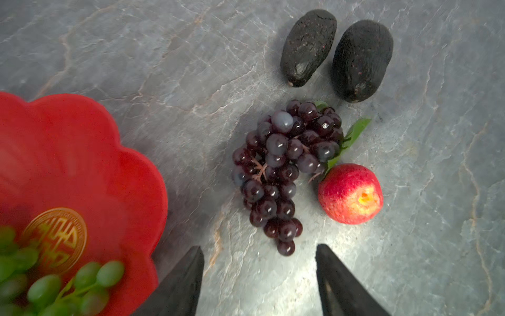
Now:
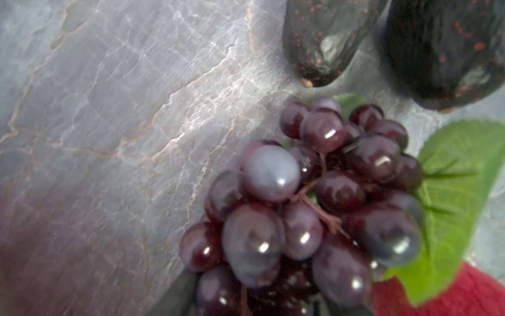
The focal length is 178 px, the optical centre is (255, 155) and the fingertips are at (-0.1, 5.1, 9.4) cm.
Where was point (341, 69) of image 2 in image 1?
[306, 78]
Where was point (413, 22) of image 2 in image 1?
[339, 61]
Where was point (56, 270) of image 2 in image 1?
[157, 164]
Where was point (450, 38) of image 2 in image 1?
[350, 69]
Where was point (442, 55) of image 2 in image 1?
[348, 76]
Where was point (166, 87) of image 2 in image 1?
[219, 81]
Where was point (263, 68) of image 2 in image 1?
[270, 77]
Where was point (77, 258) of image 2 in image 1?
[168, 159]
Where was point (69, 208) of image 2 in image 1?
[166, 134]
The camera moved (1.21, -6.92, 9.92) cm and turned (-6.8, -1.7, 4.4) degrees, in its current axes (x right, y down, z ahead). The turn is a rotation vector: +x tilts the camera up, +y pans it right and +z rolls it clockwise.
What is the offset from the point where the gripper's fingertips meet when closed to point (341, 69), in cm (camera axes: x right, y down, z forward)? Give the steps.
Same point in image 1: (306, 78)
Lens distortion: small
Corrected for the turn = (306, 78) rotated by (6.8, 1.7, -4.4) degrees = (308, 46)
Shift in x = 308 - 341 = -33 px
Pixels from centre = 308 - 255 = 53 px
Depth = (focal length * move right - pixels from centre * move ahead) / shift = (178 * 1.21 - 53 * 9.92) / (-33) = (215.38 - 525.76) / (-33) = -310.38 / (-33) = 9.4 cm
Right of the camera ~ 4.6 cm
Down from the camera ~ -4.3 cm
From the fingertips = (right, down, depth) - fingertips = (4.6, -4.3, 9.4) - (-0.1, 5.1, 9.4) = (4.7, -9.4, 0.0) cm
If I closed now, would that point be between the fingertips? no
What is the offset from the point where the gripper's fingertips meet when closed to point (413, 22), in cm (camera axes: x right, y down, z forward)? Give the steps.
Same point in image 1: (339, 61)
Lens distortion: small
Corrected for the turn = (339, 61) rotated by (6.8, 1.7, -4.4) degrees = (343, 23)
Shift in x = 343 - 413 = -70 px
Pixels from centre = 343 - 255 = 88 px
Depth = (focal length * move right - pixels from centre * move ahead) / shift = (178 * 1.21 - 88 * 9.92) / (-70) = (215.38 - 872.96) / (-70) = -657.58 / (-70) = 9.4 cm
Right of the camera ~ 8.4 cm
Down from the camera ~ -6.6 cm
From the fingertips = (right, down, depth) - fingertips = (8.4, -6.6, 9.4) - (-0.1, 5.1, 9.4) = (8.5, -11.7, 0.0) cm
If I closed now, would that point be between the fingertips? no
